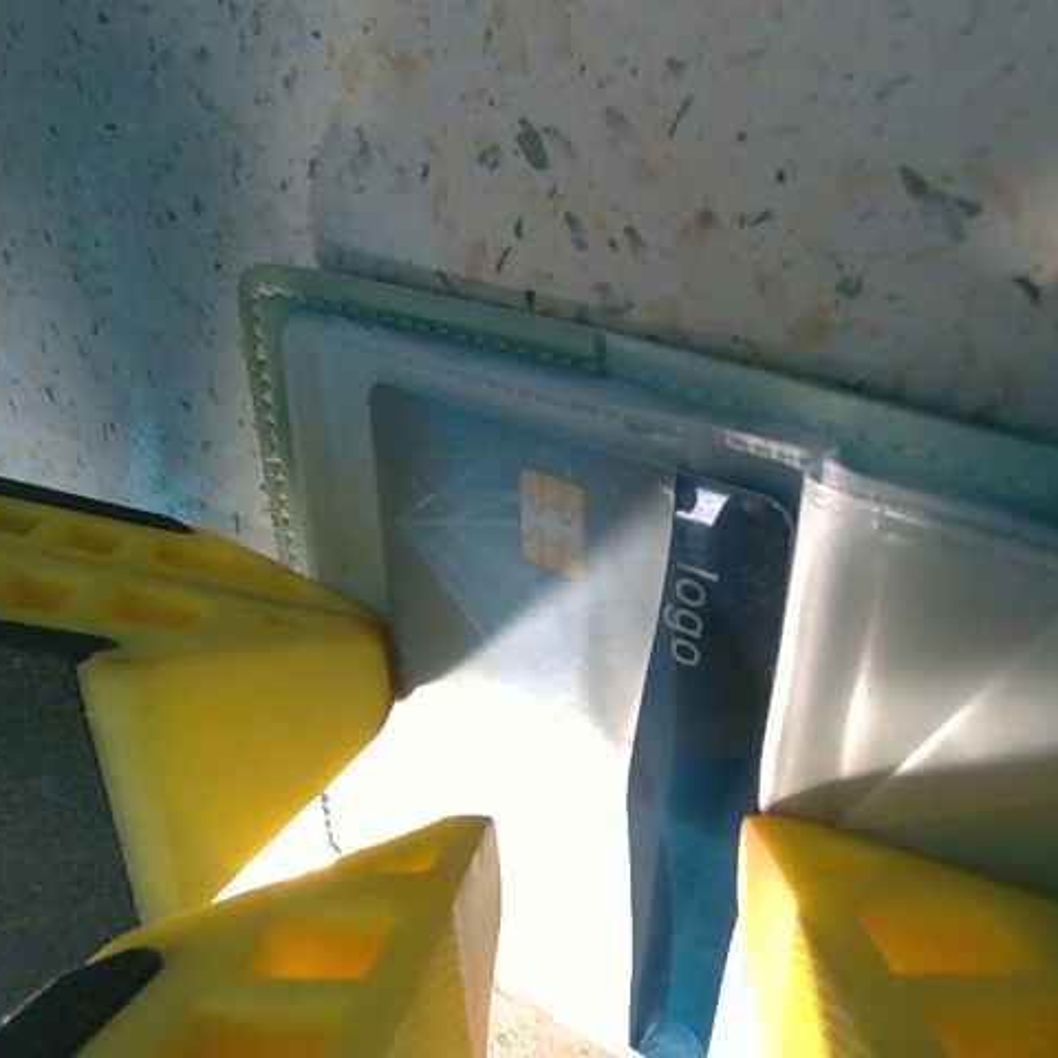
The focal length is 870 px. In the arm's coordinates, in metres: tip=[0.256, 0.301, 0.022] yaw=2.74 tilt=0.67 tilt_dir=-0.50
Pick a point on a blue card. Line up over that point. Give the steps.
Blue card: pixel (706, 706)
Spot straight below the gripper: (660, 822)
Error right in the picture: about 0.005 m
Error up in the picture: about 0.018 m
Picture right, in the arm's axes = (cos(yaw), sin(yaw)) = (cos(2.74), sin(2.74)) = (-0.920, 0.391)
Picture up, in the arm's axes = (-sin(yaw), cos(yaw)) = (-0.391, -0.920)
Move = error right * picture right + error up * picture up = 0.005 * (-0.920, 0.391) + 0.018 * (-0.391, -0.920) = (-0.012, -0.015) m
Goal = tip + move = (0.256, 0.301) + (-0.012, -0.015) = (0.244, 0.286) m
Distance to move = sqrt((-0.012)^2 + (-0.015)^2) = 0.019 m
Already lined up (within 0.02 m)? 0.019 < 0.02, so yes
